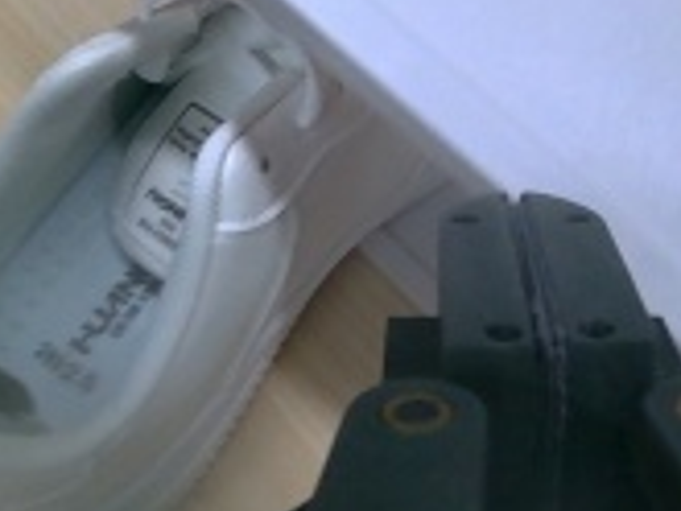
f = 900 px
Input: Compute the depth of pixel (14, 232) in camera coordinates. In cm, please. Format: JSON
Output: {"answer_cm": 24.7}
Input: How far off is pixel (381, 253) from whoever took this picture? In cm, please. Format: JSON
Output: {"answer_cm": 30.3}
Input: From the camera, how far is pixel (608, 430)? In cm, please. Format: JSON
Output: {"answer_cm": 7.7}
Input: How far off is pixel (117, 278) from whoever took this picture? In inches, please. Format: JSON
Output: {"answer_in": 9.7}
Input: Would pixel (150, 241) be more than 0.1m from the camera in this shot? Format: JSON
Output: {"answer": true}
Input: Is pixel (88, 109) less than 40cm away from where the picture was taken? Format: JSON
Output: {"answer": true}
